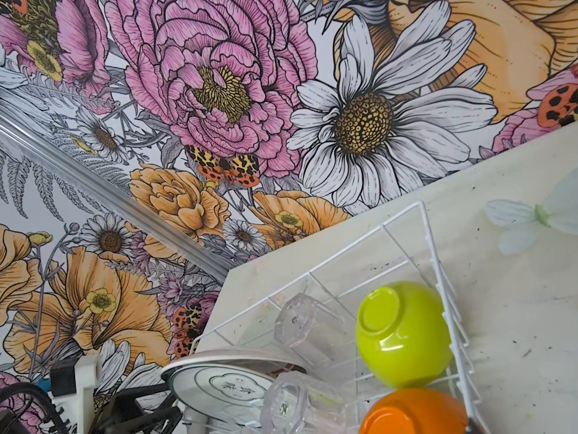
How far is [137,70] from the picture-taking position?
579 millimetres

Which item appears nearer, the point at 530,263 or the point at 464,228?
the point at 530,263

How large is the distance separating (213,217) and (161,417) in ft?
1.679

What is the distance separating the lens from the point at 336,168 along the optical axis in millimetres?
587

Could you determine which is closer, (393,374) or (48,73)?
(393,374)

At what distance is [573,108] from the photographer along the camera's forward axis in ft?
1.324

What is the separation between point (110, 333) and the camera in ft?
2.567

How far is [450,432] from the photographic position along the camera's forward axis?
23.1 centimetres

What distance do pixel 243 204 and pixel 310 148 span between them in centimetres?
24.2

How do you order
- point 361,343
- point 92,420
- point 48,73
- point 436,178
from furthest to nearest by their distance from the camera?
1. point 48,73
2. point 436,178
3. point 92,420
4. point 361,343

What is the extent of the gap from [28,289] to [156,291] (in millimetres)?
270

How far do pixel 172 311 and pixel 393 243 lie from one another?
25.65 inches

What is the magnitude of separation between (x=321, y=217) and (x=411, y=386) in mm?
422

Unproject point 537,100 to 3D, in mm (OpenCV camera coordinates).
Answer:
(295, -126, 408)

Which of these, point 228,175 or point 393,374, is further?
point 228,175

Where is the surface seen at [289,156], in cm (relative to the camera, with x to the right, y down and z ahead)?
(0.1, -9.4, 60.2)

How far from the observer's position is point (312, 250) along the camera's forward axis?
0.667m

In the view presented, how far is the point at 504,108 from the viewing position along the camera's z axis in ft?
1.401

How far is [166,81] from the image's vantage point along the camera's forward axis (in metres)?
0.574

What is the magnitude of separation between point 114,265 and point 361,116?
2.268 feet

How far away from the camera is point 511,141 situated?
0.455 m

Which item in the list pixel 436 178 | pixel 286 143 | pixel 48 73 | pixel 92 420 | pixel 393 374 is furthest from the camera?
pixel 48 73

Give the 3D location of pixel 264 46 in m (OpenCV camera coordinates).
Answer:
(-0.033, -0.208, 0.475)
